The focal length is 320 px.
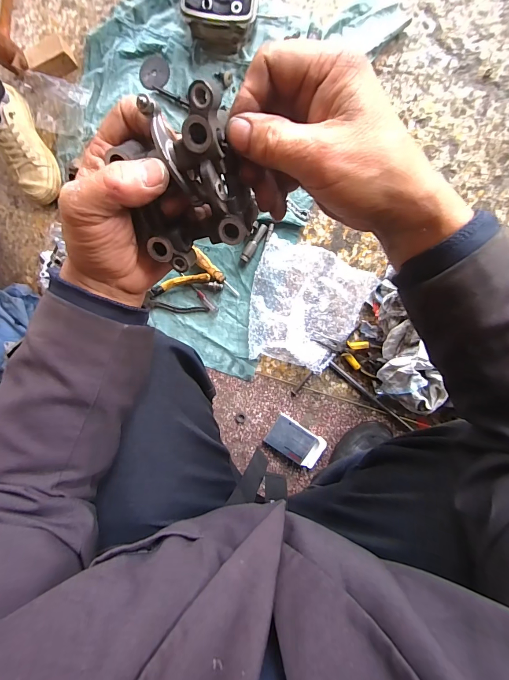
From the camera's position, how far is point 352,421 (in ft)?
2.132

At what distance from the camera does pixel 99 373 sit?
0.247m

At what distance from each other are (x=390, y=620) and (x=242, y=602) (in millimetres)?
87

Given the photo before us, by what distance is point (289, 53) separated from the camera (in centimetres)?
16.2

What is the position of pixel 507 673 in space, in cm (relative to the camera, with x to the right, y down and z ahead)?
(11.4, 15.0, 14.6)

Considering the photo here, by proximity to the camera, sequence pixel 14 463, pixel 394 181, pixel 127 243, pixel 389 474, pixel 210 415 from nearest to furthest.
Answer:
pixel 394 181 → pixel 127 243 → pixel 14 463 → pixel 389 474 → pixel 210 415

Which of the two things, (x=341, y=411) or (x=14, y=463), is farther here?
(x=341, y=411)

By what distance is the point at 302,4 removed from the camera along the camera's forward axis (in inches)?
24.14

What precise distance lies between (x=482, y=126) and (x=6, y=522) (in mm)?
861

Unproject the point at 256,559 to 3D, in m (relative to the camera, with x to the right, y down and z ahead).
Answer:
(0.001, 0.154, 0.226)

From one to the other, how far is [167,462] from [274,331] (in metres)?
0.359

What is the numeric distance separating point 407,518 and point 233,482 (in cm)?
20.7

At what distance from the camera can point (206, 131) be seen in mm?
172

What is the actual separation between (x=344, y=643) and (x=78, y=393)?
23.0 cm

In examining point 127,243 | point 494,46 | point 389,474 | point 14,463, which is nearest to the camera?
point 127,243

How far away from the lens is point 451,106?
0.589m

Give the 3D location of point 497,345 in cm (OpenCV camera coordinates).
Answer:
(15.0, 0.3, 19.9)

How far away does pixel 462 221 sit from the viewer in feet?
0.598

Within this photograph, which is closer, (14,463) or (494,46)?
(14,463)

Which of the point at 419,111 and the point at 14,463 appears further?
the point at 419,111

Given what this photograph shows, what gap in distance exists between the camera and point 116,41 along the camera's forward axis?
659mm

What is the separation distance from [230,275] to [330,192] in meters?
0.503

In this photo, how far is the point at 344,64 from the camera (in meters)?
0.159
